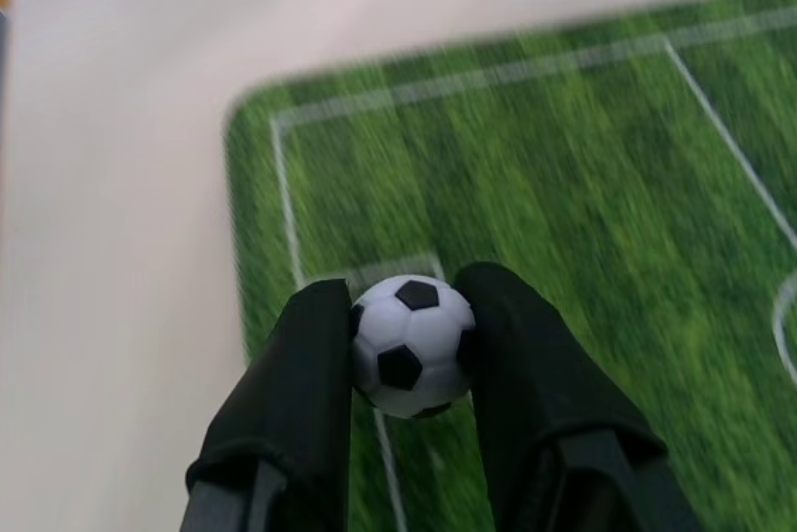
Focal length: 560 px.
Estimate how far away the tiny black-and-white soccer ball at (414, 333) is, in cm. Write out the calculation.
Real size ≈ 2.2 cm
Opposite edges: (414, 275), (414, 416)
Size in the image = 416 - 275 = 141 px
Distance from the camera = focal length * real size / size in the image = 560 * 2.2 / 141 = 8.7 cm
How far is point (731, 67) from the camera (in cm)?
15.0
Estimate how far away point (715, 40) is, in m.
0.155
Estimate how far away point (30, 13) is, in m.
0.178
